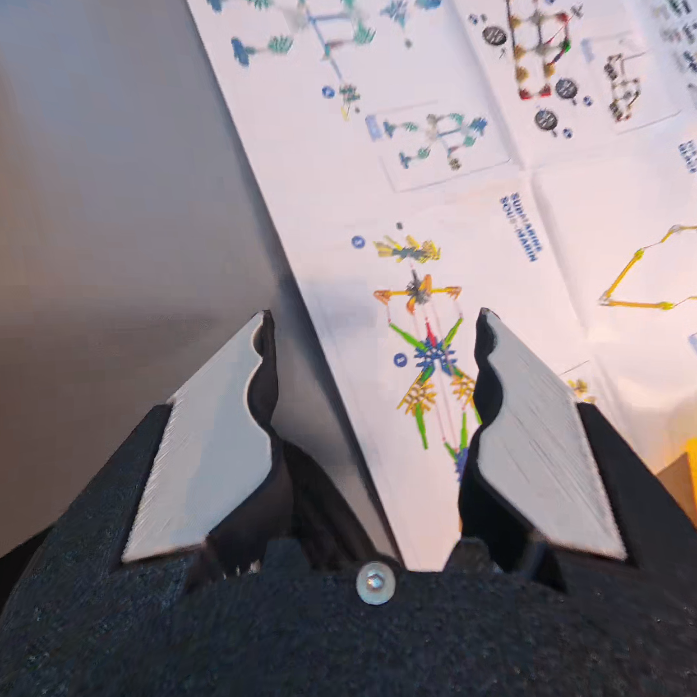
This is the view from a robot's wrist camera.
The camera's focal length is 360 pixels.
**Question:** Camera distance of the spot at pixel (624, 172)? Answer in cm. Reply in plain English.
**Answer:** The spot at pixel (624, 172) is at a depth of 21.5 cm.

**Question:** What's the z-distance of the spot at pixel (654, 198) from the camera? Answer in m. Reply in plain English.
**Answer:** Seen from the camera, the spot at pixel (654, 198) lies at a depth of 0.216 m.

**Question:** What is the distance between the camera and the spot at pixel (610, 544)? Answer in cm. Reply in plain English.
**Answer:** In camera coordinates, the spot at pixel (610, 544) has a depth of 5.6 cm.

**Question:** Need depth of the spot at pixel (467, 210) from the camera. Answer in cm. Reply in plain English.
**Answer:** The spot at pixel (467, 210) is at a depth of 19.5 cm.

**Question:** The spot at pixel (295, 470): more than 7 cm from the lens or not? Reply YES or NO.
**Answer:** YES

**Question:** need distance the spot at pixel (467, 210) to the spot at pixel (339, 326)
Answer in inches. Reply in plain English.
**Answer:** Going straight from the spot at pixel (467, 210) to the spot at pixel (339, 326) covers 3.8 in.

